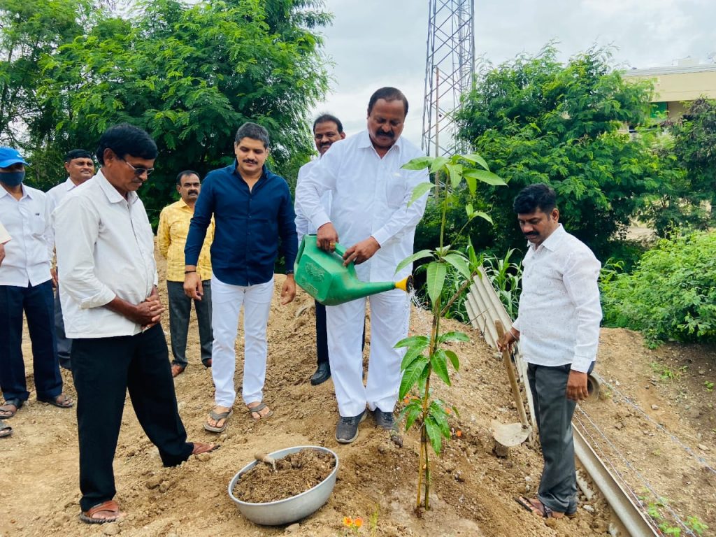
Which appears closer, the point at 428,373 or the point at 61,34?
the point at 428,373

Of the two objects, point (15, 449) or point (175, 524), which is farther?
point (15, 449)

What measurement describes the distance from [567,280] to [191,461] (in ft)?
6.81

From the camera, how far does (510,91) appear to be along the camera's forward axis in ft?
29.3

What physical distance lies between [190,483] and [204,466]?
139mm

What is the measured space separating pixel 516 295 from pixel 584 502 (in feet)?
11.4

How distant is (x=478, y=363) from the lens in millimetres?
4809

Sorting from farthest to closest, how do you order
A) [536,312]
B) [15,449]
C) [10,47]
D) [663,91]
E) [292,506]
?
1. [663,91]
2. [10,47]
3. [15,449]
4. [536,312]
5. [292,506]

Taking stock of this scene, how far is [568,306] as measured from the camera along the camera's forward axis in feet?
7.89

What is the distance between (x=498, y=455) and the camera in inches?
125

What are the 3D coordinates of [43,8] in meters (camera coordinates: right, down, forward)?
(-6.11, -5.04, 10.09)

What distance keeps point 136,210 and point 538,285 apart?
1917 mm

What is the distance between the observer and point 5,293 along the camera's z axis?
3.60 metres

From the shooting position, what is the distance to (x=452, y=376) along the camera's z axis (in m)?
4.27

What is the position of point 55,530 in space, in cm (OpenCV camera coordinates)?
(-133, 115, 228)

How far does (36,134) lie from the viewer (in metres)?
10.5

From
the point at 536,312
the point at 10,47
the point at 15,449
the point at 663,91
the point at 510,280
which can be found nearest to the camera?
the point at 536,312

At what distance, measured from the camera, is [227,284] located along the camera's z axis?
307 centimetres

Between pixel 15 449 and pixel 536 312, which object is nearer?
pixel 536 312

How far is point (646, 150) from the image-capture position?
848cm

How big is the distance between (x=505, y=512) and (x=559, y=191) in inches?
239

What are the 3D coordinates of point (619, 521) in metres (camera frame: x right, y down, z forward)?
(1.34, 1.30, 2.68)

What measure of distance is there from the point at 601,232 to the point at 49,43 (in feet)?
36.2
